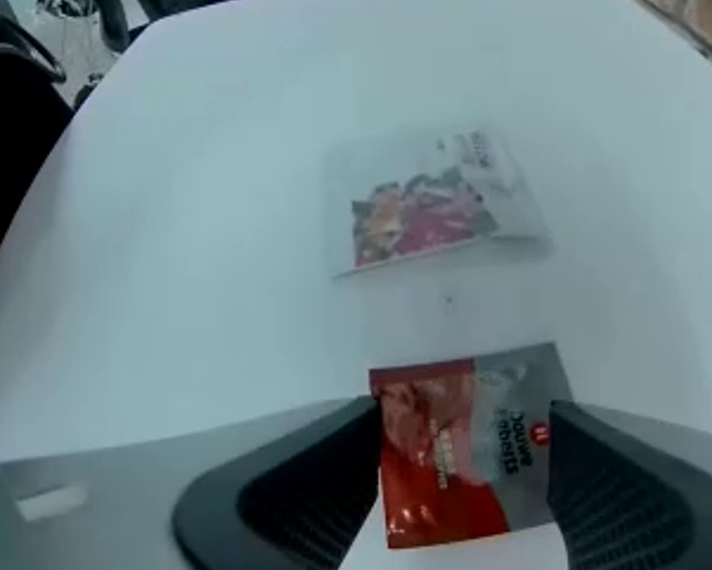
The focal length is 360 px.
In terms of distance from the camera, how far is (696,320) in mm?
107

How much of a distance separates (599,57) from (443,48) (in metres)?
0.126

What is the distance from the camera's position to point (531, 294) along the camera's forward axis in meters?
0.132

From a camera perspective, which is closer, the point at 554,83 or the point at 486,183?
the point at 486,183

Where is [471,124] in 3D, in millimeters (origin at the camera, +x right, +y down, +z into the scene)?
(63, -92, 182)

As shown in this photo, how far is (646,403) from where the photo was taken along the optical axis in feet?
0.334

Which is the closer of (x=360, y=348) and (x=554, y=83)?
(x=360, y=348)

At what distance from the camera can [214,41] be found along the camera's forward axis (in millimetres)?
295

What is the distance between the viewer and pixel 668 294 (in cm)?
11.5

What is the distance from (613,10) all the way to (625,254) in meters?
0.325

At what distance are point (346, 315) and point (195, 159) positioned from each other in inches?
5.64

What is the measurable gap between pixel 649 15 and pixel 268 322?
1.514 ft

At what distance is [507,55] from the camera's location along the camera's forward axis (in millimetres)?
210

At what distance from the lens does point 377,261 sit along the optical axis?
0.155 m

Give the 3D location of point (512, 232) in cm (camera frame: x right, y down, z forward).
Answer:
(6.8, -2.3, 14.6)

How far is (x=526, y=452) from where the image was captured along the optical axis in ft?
0.326

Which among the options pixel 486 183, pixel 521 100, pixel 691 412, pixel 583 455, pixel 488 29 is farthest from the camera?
pixel 488 29
